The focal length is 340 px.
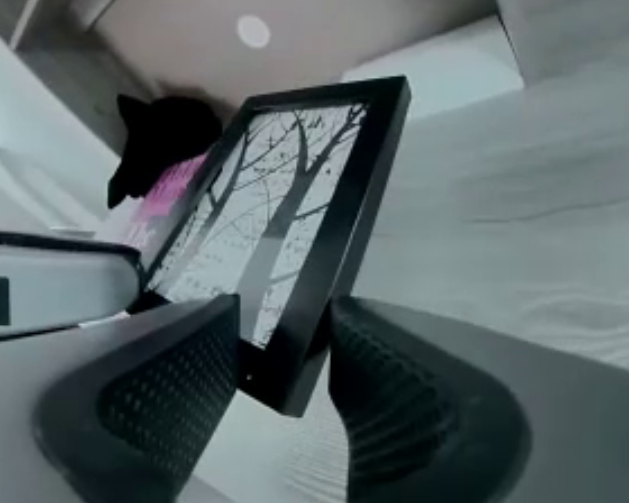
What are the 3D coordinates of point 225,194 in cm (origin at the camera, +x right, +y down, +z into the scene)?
(-4.2, -2.6, 15.7)

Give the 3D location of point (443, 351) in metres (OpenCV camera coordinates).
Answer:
(0.032, 0.026, 0.086)

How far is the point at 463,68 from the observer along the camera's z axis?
280 millimetres

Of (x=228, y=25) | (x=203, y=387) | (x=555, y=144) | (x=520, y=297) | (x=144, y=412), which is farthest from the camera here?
(x=228, y=25)

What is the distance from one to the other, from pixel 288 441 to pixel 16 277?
0.595 ft

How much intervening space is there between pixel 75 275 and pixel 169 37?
0.46m

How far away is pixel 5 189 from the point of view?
1057 millimetres

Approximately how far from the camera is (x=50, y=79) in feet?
1.34

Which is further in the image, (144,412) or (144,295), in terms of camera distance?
(144,295)

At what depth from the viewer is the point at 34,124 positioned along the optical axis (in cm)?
83.2

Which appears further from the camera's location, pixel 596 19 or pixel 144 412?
pixel 596 19

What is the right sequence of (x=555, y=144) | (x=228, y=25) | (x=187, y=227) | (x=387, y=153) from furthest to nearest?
(x=228, y=25) > (x=555, y=144) > (x=187, y=227) > (x=387, y=153)

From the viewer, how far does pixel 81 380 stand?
0.07m

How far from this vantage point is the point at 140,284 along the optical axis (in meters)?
0.16

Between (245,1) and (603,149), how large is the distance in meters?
0.41

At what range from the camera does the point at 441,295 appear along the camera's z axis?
0.21m

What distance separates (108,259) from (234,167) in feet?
0.24

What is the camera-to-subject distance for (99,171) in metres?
0.97

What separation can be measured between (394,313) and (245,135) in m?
0.12

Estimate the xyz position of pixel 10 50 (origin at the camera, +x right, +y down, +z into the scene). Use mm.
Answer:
(-487, -277, 351)

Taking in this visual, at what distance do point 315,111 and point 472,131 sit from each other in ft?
0.53

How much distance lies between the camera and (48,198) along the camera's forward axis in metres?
1.30

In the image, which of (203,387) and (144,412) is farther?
(203,387)
